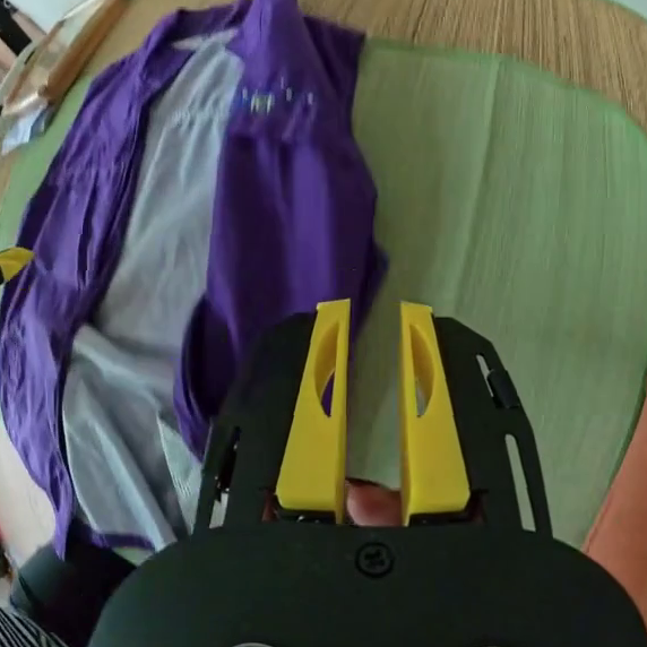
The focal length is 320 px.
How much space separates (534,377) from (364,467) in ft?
0.575

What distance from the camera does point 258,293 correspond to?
258 mm

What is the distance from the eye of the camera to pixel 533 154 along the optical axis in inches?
9.30

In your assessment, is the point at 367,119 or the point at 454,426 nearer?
the point at 454,426

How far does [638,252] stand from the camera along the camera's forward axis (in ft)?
0.667

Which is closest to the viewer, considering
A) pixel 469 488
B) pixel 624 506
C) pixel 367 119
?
pixel 469 488

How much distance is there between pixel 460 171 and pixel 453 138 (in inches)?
1.50

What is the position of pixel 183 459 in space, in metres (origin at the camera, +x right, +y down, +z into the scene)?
(-0.147, 0.138, 0.298)

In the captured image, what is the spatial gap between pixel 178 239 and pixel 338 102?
22.1cm

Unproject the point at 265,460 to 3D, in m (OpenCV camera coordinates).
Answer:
(-0.014, 0.031, 0.070)

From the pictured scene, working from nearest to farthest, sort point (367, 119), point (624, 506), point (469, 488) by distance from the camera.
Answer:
point (469, 488), point (624, 506), point (367, 119)

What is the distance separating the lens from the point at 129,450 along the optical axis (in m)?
0.328

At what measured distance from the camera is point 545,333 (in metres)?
0.233

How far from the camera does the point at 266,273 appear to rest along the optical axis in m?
0.258

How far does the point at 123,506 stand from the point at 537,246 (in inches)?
22.32

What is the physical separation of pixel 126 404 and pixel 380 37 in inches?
20.55

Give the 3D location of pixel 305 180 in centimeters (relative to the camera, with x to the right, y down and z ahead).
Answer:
(-1.7, -11.5, 24.2)

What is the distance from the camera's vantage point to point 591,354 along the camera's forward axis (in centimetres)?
21.9

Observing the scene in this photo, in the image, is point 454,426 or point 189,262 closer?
point 454,426

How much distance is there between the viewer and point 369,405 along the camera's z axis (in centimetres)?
27.6

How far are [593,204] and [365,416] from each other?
0.302 m

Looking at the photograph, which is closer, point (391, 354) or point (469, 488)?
point (469, 488)

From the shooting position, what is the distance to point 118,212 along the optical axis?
0.364 m
